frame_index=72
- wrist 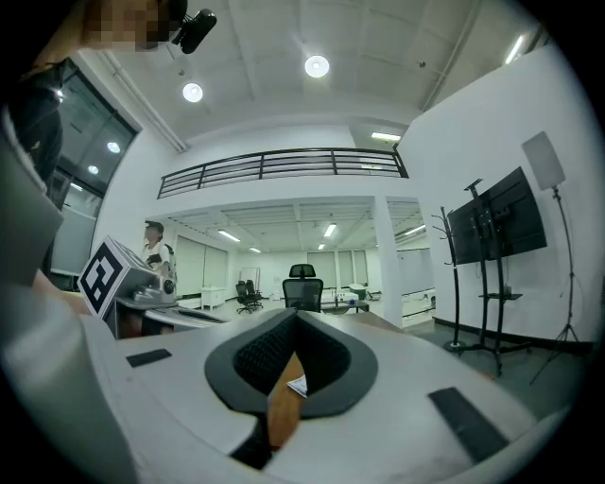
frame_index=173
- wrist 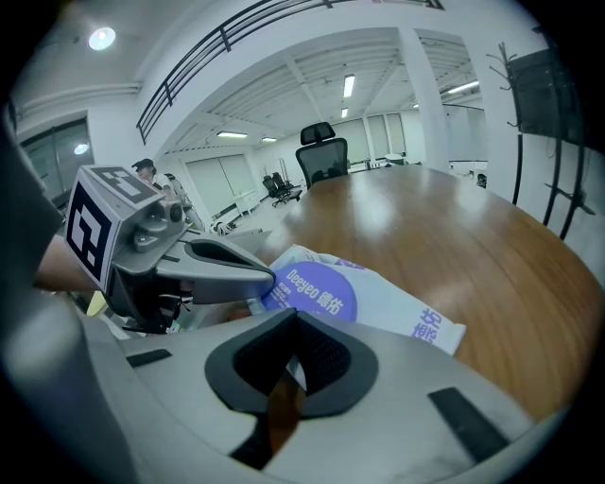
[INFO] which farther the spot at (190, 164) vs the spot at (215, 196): spot at (215, 196)
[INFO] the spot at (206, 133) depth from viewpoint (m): 2.77
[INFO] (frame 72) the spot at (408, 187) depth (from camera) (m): 2.23
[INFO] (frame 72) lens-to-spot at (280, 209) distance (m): 3.09
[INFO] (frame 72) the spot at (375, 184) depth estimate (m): 2.25
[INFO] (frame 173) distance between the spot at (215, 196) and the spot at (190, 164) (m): 1.38
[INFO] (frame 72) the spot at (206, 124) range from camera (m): 2.73
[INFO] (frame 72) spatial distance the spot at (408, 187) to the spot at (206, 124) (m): 4.98
